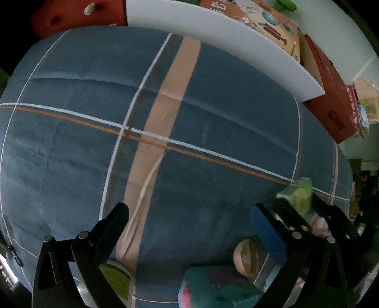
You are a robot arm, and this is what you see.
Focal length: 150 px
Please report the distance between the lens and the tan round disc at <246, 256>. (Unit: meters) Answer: 0.128m
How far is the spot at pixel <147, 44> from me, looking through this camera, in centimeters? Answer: 13.1cm
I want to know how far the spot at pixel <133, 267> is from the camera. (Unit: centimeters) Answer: 12.7cm
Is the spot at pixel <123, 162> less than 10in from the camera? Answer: yes
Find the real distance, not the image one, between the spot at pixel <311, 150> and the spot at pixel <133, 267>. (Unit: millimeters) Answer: 329mm
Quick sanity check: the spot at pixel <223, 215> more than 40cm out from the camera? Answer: no
